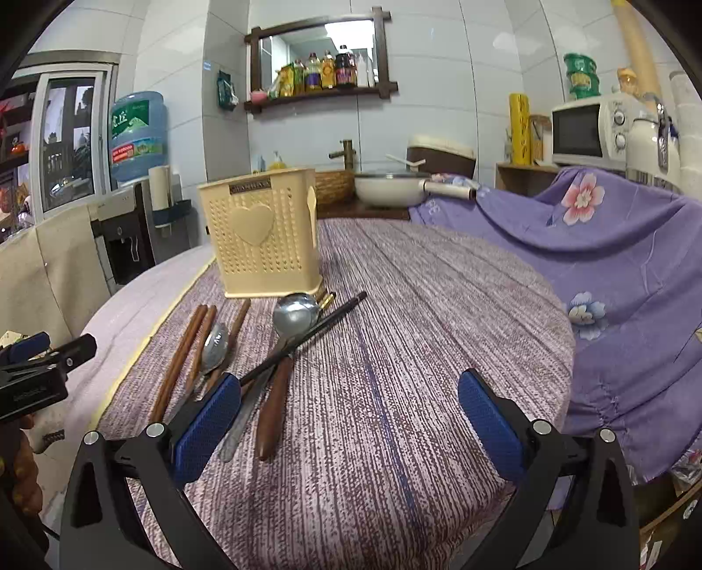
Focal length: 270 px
Give the pixel coordinates of any utensils.
Answer: x=295, y=315
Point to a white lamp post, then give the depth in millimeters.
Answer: This photo doesn't show any white lamp post.
Give me the depth of the surface at x=504, y=432. Use millimeters.
Answer: Roughly 66 mm from the viewpoint.
farther from camera: the surface at x=562, y=293 or the surface at x=521, y=343?
Answer: The surface at x=562, y=293 is further away.
Where in the image can you see any holder?
Answer: x=263, y=239
Locate any tablecloth and estimate the distance from the camera (millimeters).
Answer: x=417, y=351, 222 mm
